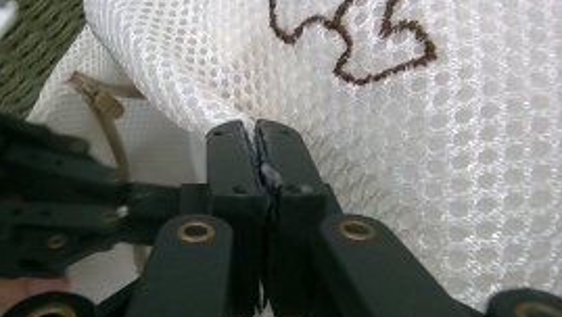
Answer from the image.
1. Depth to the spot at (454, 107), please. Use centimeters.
The depth is 9.9 centimeters.
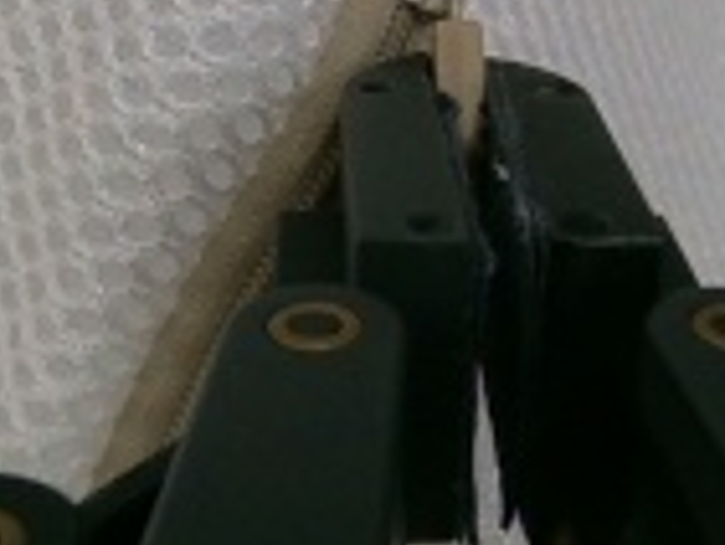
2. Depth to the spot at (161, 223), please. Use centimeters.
The depth is 11.2 centimeters.
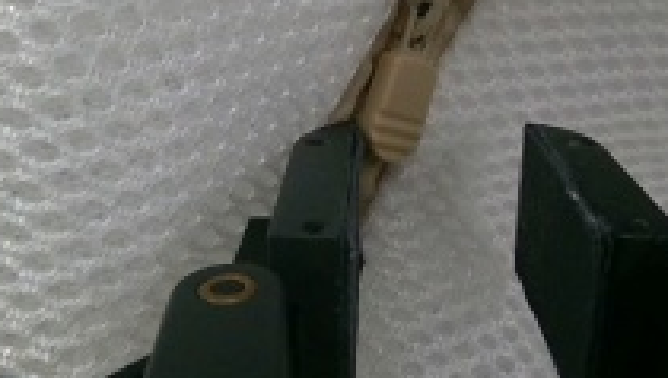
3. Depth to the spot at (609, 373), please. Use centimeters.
The depth is 6.9 centimeters.
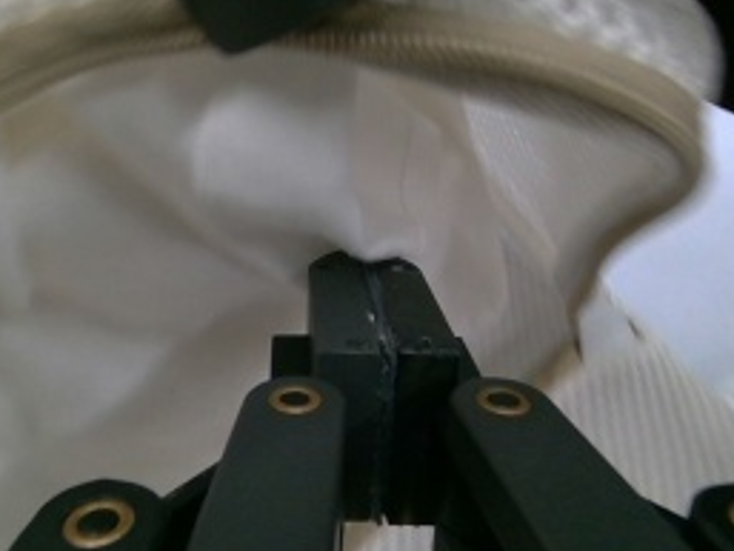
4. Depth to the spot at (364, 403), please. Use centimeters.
The depth is 8.1 centimeters.
